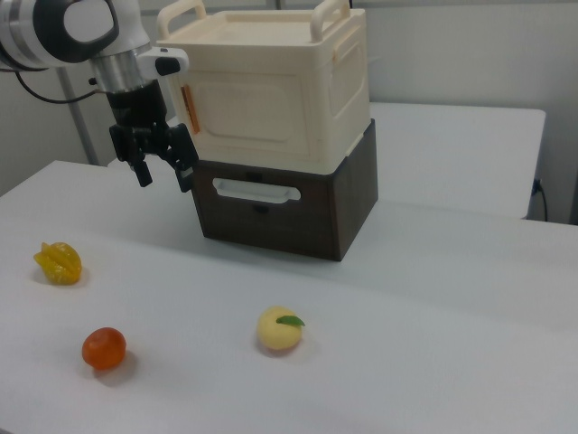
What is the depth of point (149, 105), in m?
0.770
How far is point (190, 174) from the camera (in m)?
0.823
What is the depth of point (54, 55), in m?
0.643
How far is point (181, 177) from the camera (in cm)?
81.8
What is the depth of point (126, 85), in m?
0.742
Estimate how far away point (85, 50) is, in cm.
65.8
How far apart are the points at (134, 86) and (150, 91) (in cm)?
2.3
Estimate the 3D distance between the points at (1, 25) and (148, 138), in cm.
23.1
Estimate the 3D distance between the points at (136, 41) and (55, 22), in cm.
12.6
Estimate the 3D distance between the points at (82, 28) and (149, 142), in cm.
19.4
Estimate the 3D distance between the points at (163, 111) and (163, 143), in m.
0.045
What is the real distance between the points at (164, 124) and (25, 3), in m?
0.235
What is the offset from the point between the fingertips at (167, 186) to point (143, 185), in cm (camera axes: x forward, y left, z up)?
1.6, 4.3, 0.2
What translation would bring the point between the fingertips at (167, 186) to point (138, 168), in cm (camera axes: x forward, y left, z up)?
0.4, 4.7, 2.9
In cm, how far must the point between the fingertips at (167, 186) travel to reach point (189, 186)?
5.6
